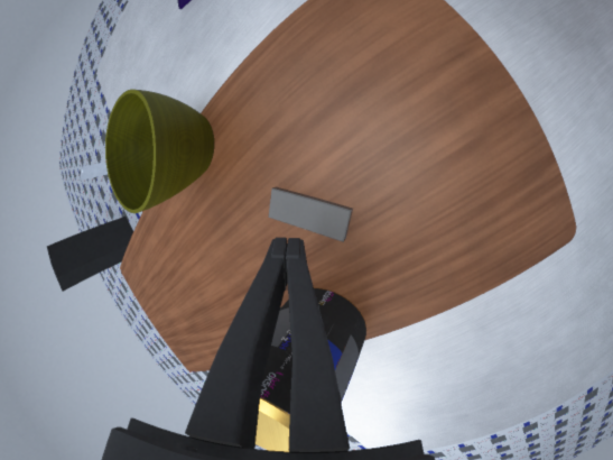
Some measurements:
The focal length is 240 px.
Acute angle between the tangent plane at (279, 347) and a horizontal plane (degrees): 90
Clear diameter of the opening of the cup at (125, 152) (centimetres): 8.8
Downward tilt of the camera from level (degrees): 60
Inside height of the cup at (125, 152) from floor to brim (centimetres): 6.4
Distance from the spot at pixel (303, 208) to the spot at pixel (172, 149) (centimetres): 9.7
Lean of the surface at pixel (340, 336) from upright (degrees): 0
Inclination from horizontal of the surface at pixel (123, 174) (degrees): 84
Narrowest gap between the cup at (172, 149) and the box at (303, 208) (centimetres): 6.2
